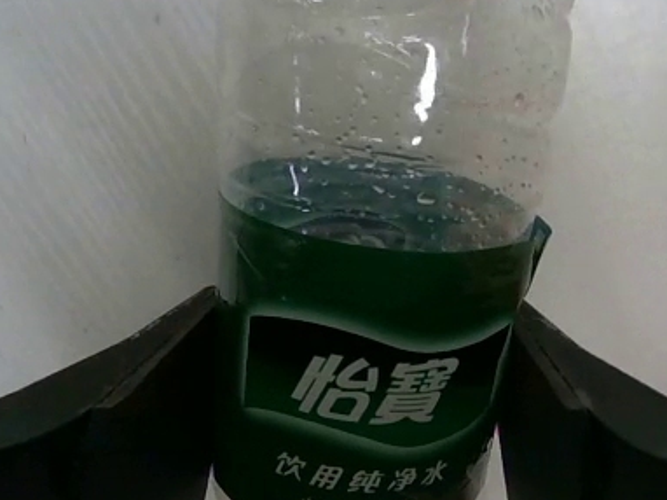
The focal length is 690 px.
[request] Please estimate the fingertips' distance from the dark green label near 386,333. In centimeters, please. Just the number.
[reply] 4.5
